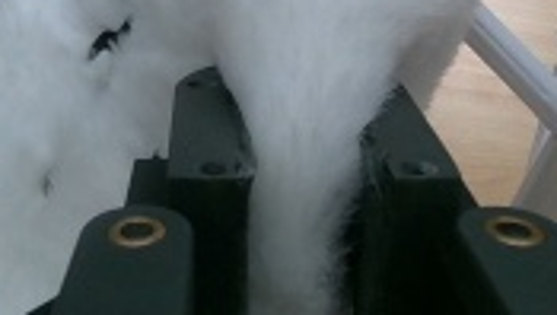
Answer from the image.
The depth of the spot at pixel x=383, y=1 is 0.089 metres.
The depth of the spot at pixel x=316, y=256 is 0.088 metres.
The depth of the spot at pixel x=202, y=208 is 0.077 metres.
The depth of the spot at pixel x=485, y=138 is 0.315 metres.
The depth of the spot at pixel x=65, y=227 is 0.121 metres.
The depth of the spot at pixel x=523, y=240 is 0.072 metres.
